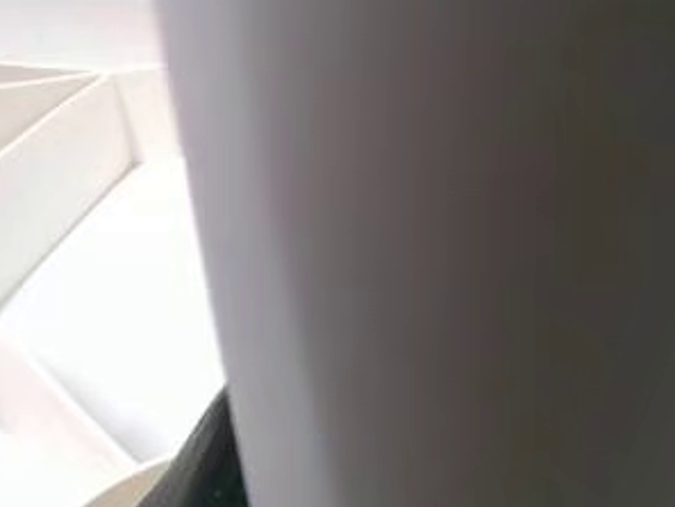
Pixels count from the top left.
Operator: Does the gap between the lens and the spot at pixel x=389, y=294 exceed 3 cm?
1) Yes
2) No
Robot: 1) Yes
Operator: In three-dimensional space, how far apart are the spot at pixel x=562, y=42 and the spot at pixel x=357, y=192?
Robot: 1.5 cm.
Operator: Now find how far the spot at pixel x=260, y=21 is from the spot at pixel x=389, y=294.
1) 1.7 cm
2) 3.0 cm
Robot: 1) 1.7 cm
